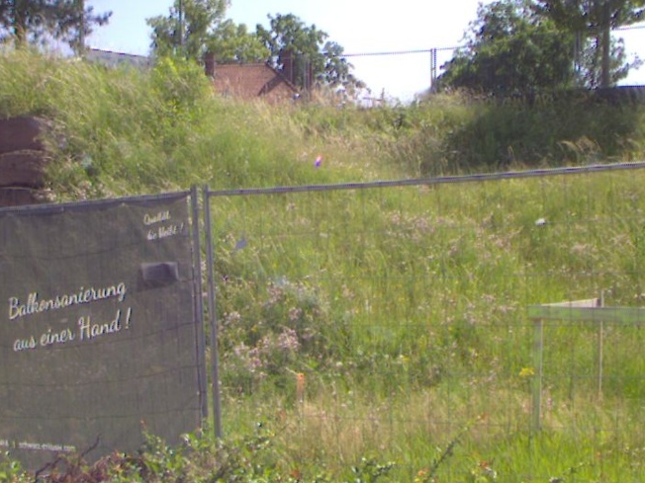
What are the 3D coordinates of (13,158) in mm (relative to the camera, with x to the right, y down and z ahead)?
(-4392, -1136, 13513)

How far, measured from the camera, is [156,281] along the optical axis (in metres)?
5.86

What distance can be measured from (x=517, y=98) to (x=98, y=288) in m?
19.6

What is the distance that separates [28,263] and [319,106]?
18.9m

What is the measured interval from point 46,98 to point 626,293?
28.3ft

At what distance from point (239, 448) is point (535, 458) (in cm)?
194

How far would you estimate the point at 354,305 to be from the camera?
10.2m

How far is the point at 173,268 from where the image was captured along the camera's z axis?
5.76 meters

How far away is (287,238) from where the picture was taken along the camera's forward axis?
12.2 m

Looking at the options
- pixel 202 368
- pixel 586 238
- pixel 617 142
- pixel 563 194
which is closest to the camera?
pixel 202 368

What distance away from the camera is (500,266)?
1298cm

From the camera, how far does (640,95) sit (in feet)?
77.0

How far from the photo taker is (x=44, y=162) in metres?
13.5

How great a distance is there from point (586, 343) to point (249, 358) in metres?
3.56

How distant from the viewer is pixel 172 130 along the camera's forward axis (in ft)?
47.8

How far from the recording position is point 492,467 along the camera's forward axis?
566 centimetres

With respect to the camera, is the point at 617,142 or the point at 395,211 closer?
the point at 395,211

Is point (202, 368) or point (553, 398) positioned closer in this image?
point (202, 368)

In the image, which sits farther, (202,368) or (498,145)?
(498,145)

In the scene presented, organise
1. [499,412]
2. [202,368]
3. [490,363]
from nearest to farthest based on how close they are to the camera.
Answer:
[202,368]
[499,412]
[490,363]

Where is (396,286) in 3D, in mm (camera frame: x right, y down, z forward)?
(860, 531, 11798)

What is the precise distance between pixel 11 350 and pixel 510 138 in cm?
1774

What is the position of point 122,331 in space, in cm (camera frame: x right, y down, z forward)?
(-125, 54, 592)
